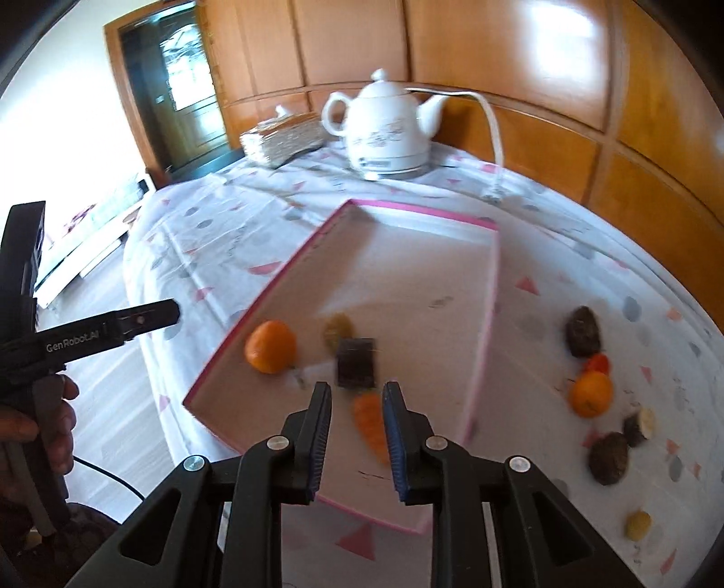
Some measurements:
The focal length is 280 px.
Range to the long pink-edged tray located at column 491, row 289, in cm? approx. 21.5 centimetres
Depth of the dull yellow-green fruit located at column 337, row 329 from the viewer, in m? approx. 0.209 metres
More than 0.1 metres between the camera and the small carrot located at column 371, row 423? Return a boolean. true
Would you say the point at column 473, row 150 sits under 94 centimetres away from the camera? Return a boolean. true
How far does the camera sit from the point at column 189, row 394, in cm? approx. 17.6 centimetres
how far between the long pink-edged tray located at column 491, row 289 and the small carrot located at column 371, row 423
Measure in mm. approx. 147 millimetres
